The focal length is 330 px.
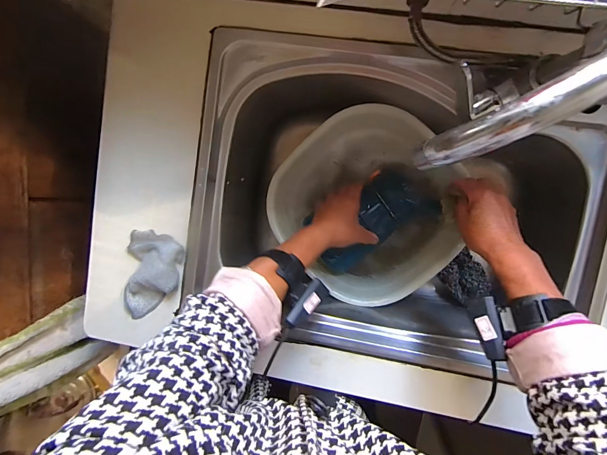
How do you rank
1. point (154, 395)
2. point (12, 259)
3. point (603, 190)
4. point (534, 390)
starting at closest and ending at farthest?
point (154, 395) → point (534, 390) → point (603, 190) → point (12, 259)

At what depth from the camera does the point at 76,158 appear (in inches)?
25.79

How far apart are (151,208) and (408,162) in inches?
16.55

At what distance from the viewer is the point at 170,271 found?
0.486 metres

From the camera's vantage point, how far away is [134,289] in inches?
19.90

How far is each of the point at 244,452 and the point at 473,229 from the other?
34.4 cm

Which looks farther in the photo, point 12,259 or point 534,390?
point 12,259

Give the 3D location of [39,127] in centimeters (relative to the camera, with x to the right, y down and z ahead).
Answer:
(-46.4, -17.5, 58.0)

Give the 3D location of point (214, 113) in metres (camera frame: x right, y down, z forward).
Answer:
(-0.128, -0.163, 0.475)

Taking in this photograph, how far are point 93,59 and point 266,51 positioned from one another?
0.393 m

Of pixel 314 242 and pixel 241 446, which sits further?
pixel 314 242

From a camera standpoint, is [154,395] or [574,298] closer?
[154,395]

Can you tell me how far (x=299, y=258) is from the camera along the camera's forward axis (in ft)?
1.347

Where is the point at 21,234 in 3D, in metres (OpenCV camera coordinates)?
(-0.494, 0.013, 0.578)

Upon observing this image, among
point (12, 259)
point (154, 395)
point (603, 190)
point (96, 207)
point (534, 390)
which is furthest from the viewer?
point (12, 259)

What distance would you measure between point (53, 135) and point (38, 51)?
14.0 centimetres

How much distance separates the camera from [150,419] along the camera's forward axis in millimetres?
225

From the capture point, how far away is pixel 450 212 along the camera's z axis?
1.557 feet

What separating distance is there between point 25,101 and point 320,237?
1.800 feet

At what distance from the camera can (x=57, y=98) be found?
0.600m

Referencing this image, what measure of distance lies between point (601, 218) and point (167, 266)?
0.592 m

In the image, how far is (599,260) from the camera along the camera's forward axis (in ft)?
1.416

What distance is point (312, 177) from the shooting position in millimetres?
599
